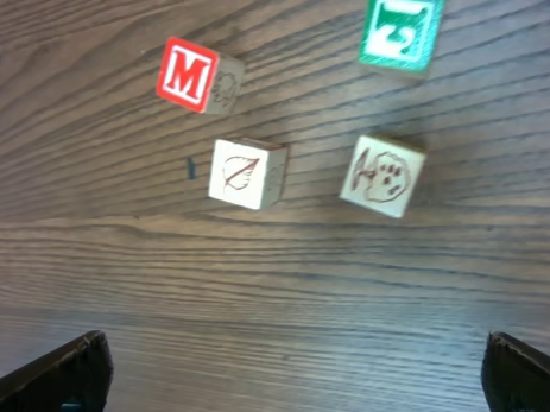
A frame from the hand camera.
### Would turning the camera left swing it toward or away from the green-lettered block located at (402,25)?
away from

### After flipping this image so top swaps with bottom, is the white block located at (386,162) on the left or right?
right

